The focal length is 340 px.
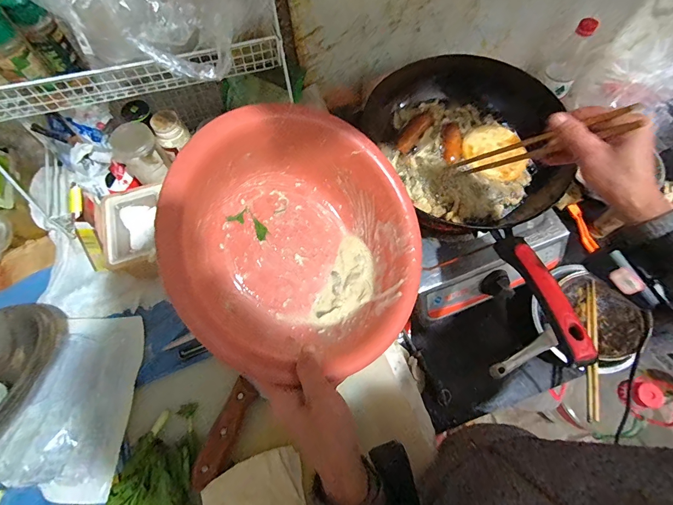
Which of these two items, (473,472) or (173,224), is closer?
(173,224)

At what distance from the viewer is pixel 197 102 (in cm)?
60.3

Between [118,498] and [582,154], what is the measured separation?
0.64 m

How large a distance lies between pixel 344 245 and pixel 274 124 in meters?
0.17

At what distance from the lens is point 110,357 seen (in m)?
0.47

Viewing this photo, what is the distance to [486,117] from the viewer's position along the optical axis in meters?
0.62

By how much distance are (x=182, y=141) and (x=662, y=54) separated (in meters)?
1.12

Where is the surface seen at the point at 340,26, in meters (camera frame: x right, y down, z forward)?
(0.006, -0.370, 0.560)

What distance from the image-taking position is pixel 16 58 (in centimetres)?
37.9

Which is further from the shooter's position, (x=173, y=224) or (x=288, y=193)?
(x=288, y=193)

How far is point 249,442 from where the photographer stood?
431mm

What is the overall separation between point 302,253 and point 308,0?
37.9cm

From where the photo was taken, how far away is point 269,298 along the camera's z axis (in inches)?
15.40

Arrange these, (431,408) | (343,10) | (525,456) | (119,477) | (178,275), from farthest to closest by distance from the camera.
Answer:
(431,408), (343,10), (119,477), (525,456), (178,275)

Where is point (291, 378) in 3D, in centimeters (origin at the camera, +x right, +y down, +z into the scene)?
(-4.1, 11.2, 30.7)

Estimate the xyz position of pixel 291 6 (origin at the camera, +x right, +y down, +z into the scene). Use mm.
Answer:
(-67, -362, 506)

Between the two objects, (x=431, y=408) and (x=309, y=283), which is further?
(x=431, y=408)

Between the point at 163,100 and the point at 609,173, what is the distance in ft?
2.10

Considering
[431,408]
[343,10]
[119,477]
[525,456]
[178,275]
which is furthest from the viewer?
[431,408]

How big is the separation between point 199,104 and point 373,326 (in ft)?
1.65

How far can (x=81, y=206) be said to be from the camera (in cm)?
43.0

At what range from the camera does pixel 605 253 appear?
35.8 centimetres

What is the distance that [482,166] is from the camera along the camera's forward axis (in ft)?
1.51
